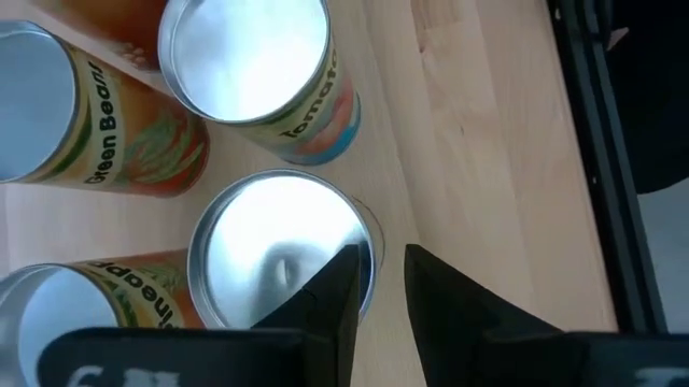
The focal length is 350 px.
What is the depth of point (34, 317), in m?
0.135
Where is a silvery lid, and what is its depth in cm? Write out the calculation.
Pixel: (242, 47)
Edges: (160, 61), (322, 61)
Size in pixels = 322 - 160 = 162 px
Real size ≈ 6.4 cm
Depth = focal length * real size / size in pixels = 350 * 6.4 / 162 = 13.8 cm
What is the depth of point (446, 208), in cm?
25.1
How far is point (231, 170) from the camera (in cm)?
23.1
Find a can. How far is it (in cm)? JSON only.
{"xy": [252, 68], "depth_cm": 13.2}
